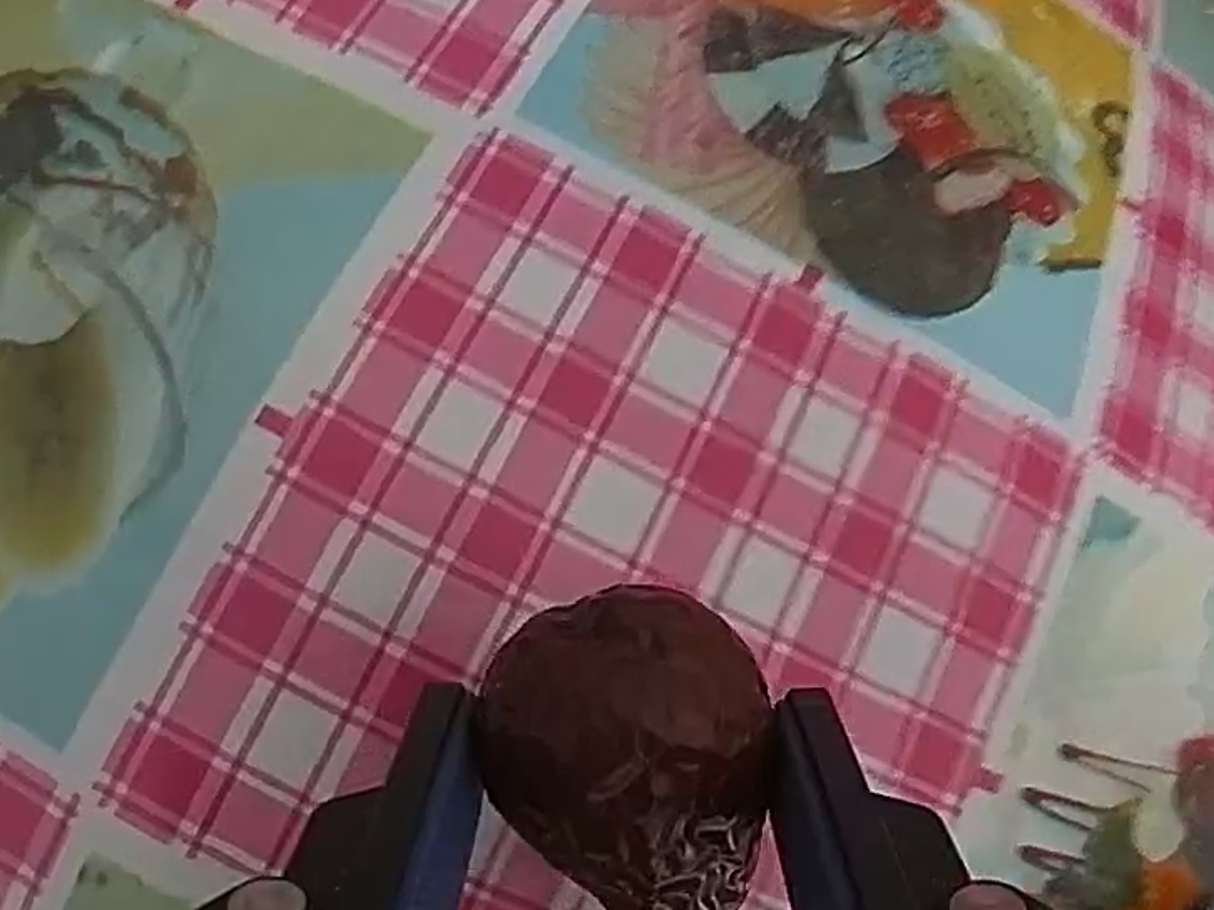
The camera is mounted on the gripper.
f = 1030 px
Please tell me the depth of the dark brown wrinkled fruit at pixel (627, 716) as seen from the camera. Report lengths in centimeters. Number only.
9.8
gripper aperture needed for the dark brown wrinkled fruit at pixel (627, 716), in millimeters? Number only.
35
